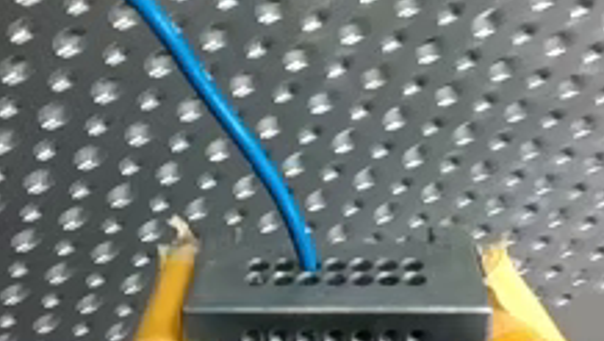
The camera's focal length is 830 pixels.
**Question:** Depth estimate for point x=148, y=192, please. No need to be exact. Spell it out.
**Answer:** Three hundred two millimetres.

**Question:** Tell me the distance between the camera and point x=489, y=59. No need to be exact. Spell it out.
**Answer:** Two hundred eighty-five millimetres.

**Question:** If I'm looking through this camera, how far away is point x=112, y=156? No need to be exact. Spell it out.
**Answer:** Two hundred ninety millimetres.

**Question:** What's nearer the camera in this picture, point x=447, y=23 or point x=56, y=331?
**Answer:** Point x=447, y=23.

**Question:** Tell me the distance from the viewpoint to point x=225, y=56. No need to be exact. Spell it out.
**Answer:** Two hundred seventy-one millimetres.

